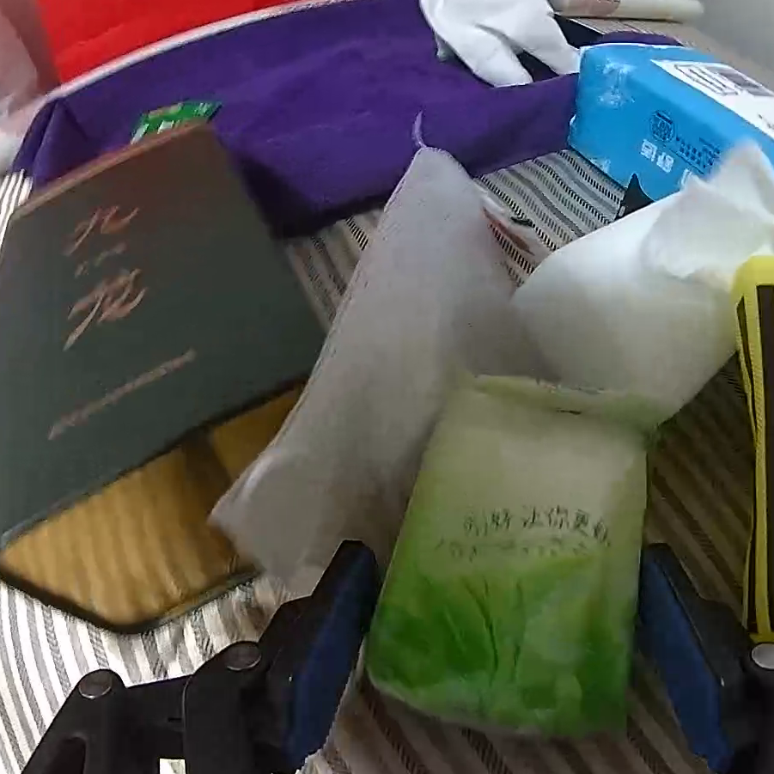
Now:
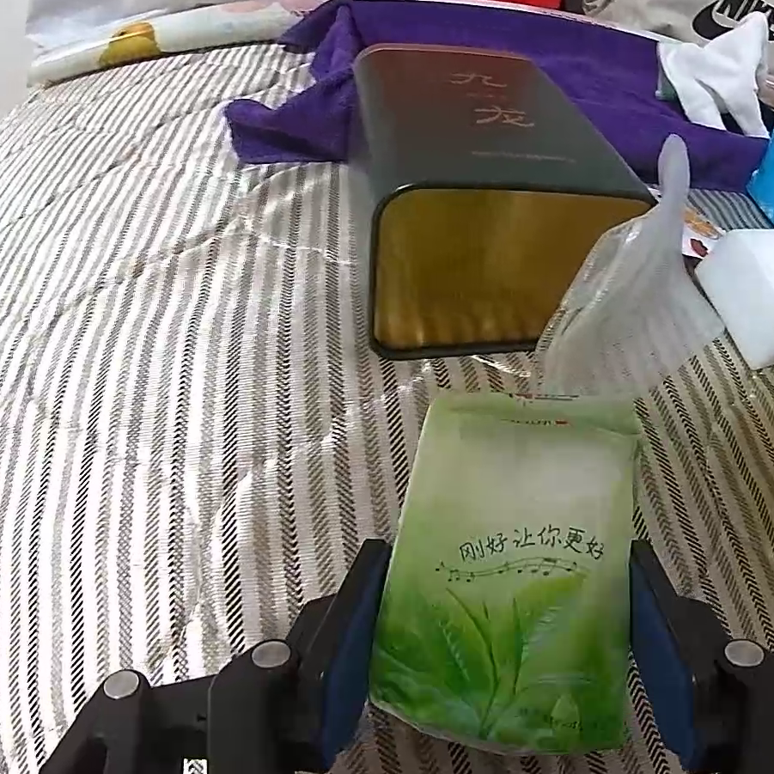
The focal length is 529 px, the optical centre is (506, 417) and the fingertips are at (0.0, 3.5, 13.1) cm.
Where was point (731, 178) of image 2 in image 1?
[546, 136]
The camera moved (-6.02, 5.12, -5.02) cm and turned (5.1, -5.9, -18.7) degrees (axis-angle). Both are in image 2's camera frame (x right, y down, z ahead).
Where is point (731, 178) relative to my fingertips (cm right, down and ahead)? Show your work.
In image 1: (546, 136)
Lens distortion: too large to triangulate
Depth by eye ≈ 27.5 cm
Right of the camera ≈ 13.6 cm
Down from the camera ≈ -14.4 cm
Offset = (right, down, depth) − fingertips = (13.6, -14.4, 27.5) − (0.0, 3.5, 13.1) = (13.6, -17.9, 14.4) cm
Would closing now pinch that exact spot? no
